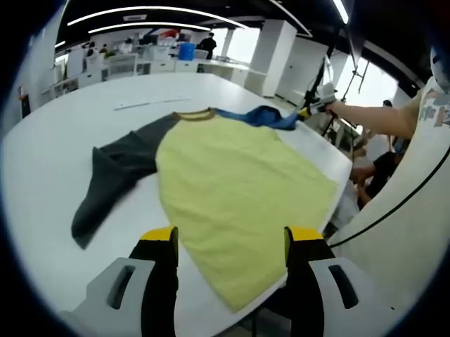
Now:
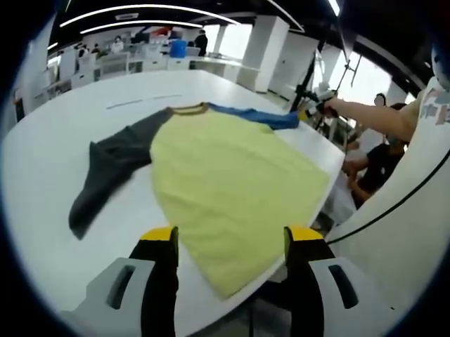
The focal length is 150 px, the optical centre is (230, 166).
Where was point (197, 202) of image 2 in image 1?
[205, 214]
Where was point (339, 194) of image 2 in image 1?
[345, 202]
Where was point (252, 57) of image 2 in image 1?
[259, 62]
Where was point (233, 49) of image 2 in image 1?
[241, 53]
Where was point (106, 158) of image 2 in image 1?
[110, 164]
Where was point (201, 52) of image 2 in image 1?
[209, 55]
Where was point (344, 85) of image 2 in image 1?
[351, 91]
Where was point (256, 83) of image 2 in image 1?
[263, 88]
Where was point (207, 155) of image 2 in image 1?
[216, 164]
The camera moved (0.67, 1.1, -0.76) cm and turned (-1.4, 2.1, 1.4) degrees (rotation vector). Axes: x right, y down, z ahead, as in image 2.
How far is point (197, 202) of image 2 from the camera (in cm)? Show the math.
Match in image 1: (205, 214)
Lens distortion: small
Without the rotation = (205, 214) rotated by (1.4, -2.1, -1.4) degrees = (201, 211)
Parallax in y = 211 − 202 = 9 px, too small to triangulate
Estimated depth ≈ 20.0 cm
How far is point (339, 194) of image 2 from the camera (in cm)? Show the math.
Match in image 1: (345, 202)
Lens distortion: too large to triangulate
Estimated depth ≈ 66.3 cm
